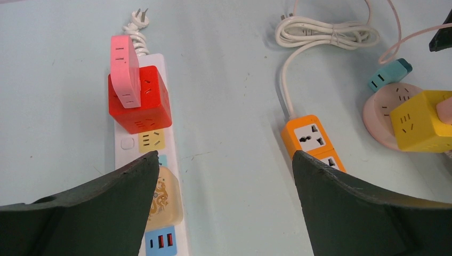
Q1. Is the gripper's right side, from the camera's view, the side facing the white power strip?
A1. no

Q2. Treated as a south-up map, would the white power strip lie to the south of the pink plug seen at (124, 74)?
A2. no

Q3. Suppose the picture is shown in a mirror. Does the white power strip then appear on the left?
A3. no

